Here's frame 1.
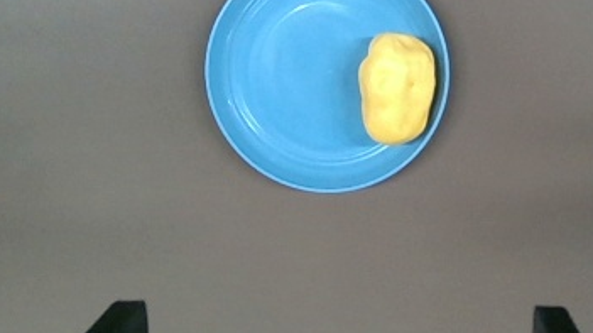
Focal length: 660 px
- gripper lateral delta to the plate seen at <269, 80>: 0.087 m left
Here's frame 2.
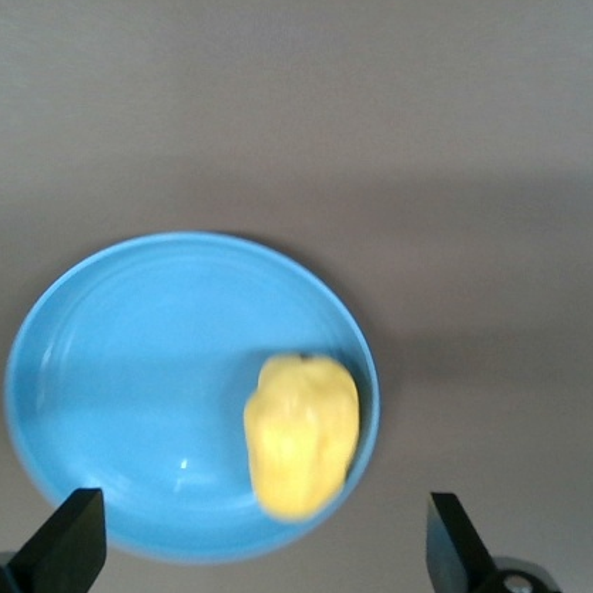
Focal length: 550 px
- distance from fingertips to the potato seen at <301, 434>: 0.112 m
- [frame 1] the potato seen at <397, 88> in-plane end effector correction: 0.021 m right and 0.014 m up
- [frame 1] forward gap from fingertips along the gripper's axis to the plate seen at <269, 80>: 0.395 m
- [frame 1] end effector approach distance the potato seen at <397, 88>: 0.348 m
